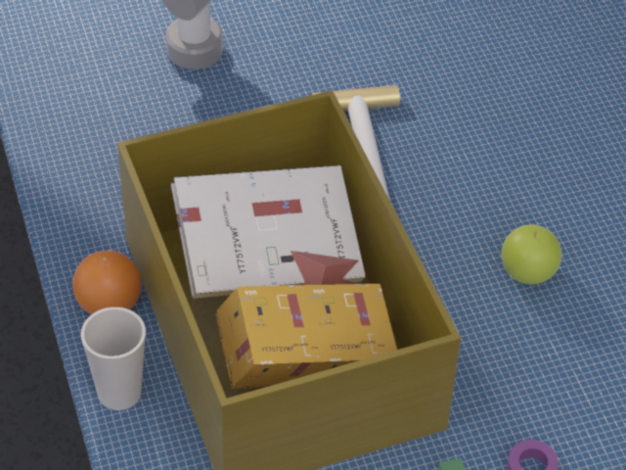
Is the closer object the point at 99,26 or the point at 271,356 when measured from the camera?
the point at 271,356

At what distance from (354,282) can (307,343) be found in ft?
0.505

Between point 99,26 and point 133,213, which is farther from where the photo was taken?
point 99,26

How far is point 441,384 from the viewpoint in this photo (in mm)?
1850

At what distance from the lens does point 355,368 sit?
1.769 metres

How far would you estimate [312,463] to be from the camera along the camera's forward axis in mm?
1878

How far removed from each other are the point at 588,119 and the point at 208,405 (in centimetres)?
71.0

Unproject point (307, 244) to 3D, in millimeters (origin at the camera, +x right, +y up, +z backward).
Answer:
(-6, -10, -1940)

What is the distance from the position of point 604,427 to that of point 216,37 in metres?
0.734

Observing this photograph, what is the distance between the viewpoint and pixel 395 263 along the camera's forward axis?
6.332 feet

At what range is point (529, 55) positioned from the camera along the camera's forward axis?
231.2 centimetres

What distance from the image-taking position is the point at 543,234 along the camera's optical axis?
2.028 metres

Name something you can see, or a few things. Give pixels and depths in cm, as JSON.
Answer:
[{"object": "box", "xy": [300, 330], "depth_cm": 183.3}]

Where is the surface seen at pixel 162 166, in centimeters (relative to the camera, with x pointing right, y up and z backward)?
(-17.4, 7.9, -200.8)

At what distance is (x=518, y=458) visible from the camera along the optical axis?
1.881m

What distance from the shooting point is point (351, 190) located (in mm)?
2027

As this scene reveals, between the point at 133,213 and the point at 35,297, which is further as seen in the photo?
the point at 35,297

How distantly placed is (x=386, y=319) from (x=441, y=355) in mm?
101
